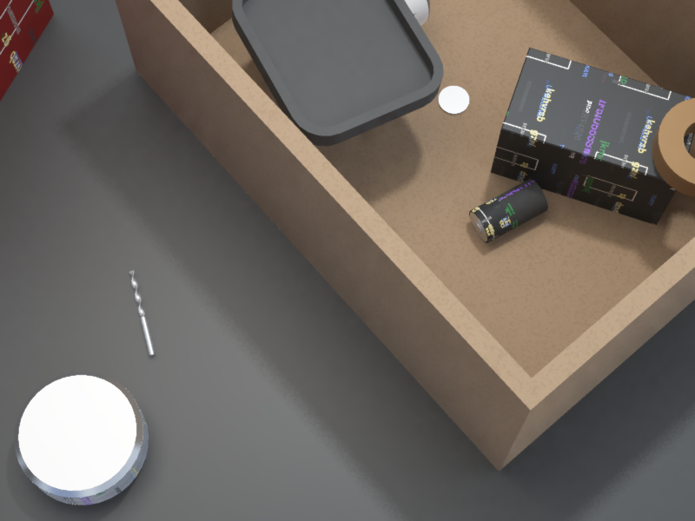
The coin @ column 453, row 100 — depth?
103.2 cm
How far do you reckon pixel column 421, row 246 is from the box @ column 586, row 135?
14.1 cm
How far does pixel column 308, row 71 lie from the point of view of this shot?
94.6 cm
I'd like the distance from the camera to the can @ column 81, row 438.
91.3 cm
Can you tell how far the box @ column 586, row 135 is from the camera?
94.2 cm
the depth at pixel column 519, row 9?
106.0 cm
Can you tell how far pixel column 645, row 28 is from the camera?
99.9 cm
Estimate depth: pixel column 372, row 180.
101.1 cm
